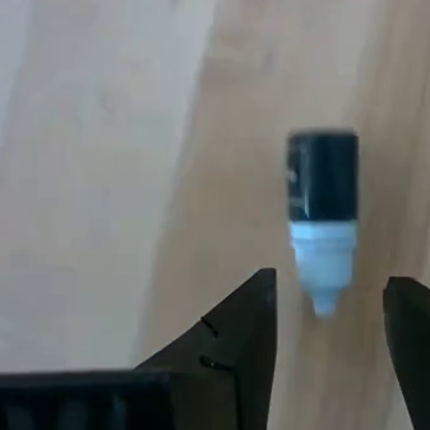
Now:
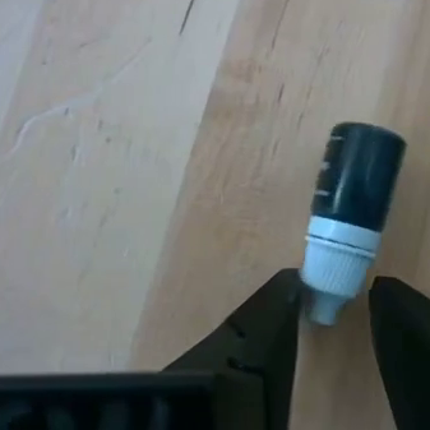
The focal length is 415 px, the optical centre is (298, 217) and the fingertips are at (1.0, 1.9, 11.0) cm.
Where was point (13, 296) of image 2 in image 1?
[28, 261]
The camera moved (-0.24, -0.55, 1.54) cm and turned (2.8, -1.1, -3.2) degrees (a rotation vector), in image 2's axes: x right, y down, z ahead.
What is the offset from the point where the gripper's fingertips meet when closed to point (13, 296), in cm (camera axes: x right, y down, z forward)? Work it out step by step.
In image 1: (28, 261)
Lens distortion: small
Corrected for the turn = (28, 261) rotated by (-2.8, 1.1, 3.2) degrees = (35, 266)
Parallax in y = 266 - 296 = -30 px
Pixels from centre = 266 - 217 = 49 px
Depth = (focal length * move down - pixels from centre * move ahead) / parallax = (415 * (-0.55) - 49 * 1.54) / (-30) = (-228.25 - 75.46) / (-30) = -303.71 / (-30) = 10.1 cm
Right of the camera = (x - centre x) * depth / focal length = (13 - 298) * 10.1 / 415 = -6.9 cm
Down from the camera = (y - centre y) * depth / focal length = (296 - 217) * 10.1 / 415 = 1.9 cm
From the fingertips = (right, down, depth) - fingertips = (-6.9, 1.9, 10.1) - (1.0, 1.9, 11.0) = (-7.9, 0.0, -0.9) cm
Between the fingers? no
